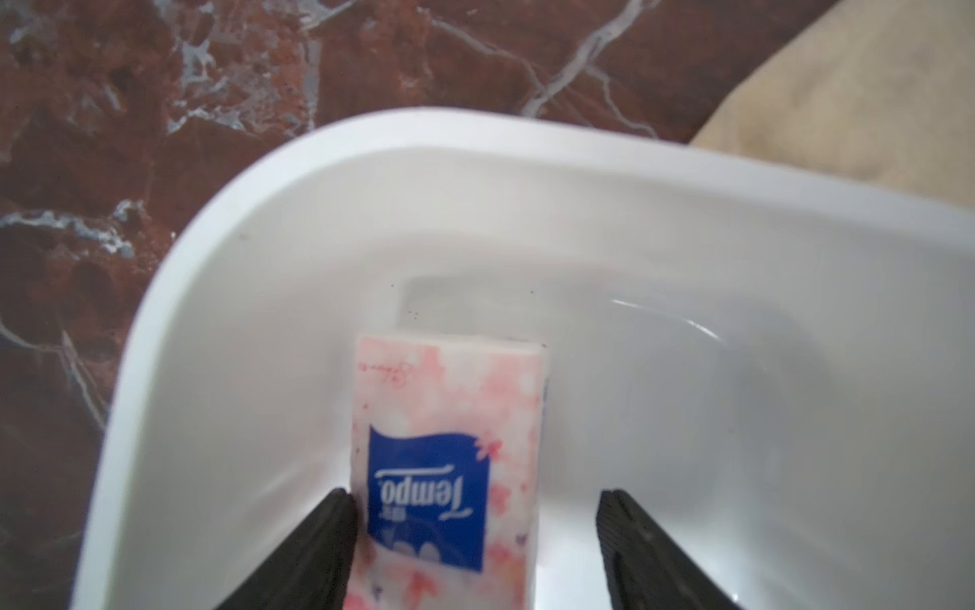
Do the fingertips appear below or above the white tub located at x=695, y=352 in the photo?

below

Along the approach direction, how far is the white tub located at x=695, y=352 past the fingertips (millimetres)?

29

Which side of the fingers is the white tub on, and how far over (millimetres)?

69 right

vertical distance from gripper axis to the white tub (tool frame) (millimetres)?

27 up

